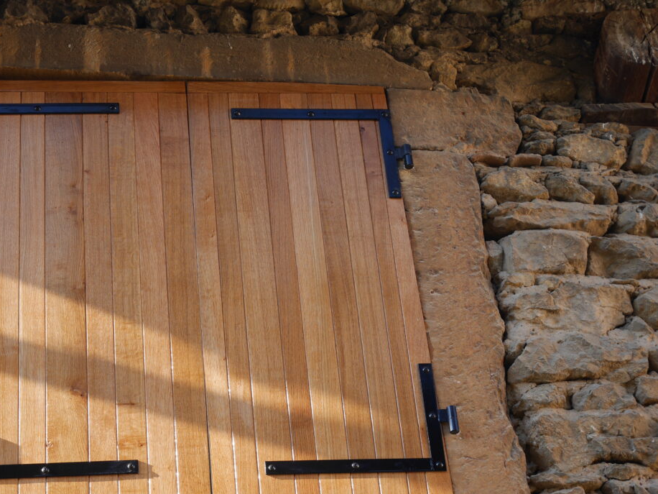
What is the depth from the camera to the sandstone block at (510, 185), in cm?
438.1
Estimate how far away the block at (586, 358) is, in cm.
410.2
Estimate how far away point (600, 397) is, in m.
4.030
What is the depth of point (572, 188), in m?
4.361
